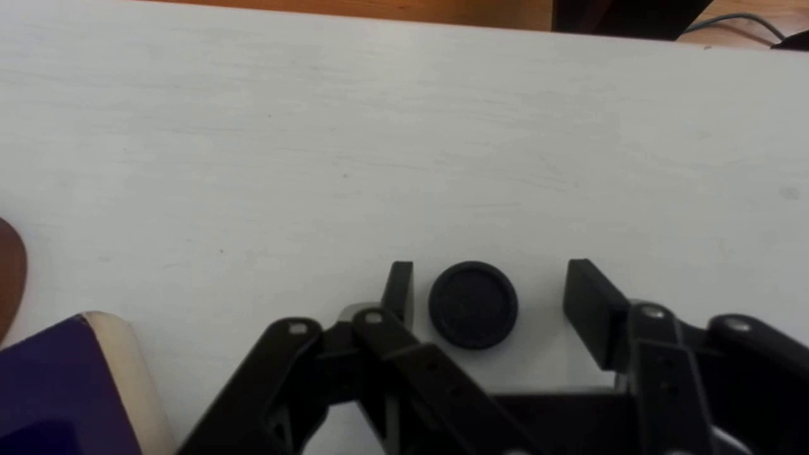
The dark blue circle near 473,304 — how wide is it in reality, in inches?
1.2 inches
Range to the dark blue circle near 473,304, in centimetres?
16.3 centimetres
